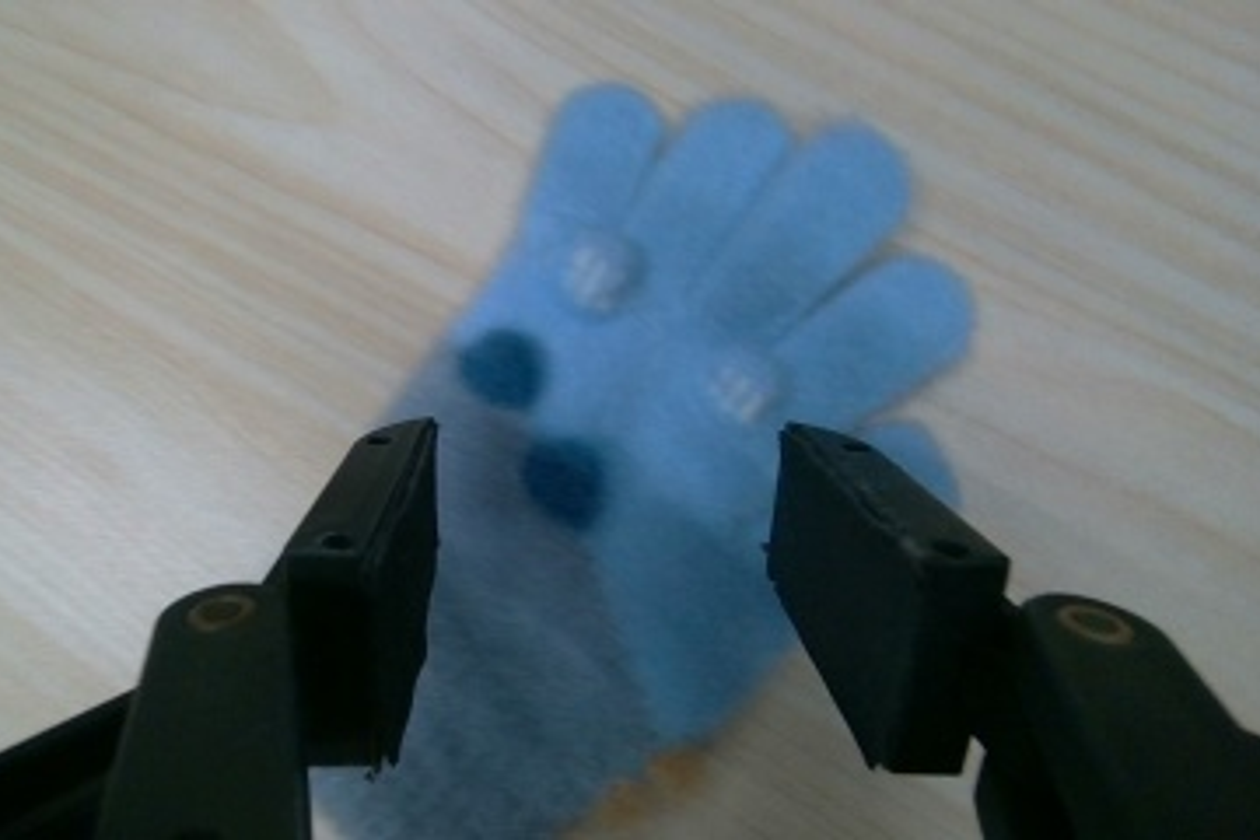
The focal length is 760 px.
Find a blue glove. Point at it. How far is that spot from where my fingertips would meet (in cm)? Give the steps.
Where the fingertips would meet: pixel (591, 464), depth ≈ 11.2 cm
Blue glove: pixel (694, 313), depth ≈ 12.7 cm
Ahead = object depth - fingertip depth = 12.7 - 11.2 = 1.5 cm
Right of the fingertips ≈ 1.8 cm
Down from the fingertips ≈ -2.4 cm
Distance = sqrt(ahead^2 + right^2 + down^2) = sqrt(1.5^2 + 1.8^2 + (-2.4)^2) = 3.4 cm
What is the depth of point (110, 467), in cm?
13.4
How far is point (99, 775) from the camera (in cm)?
6.1
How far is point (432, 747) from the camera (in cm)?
12.3
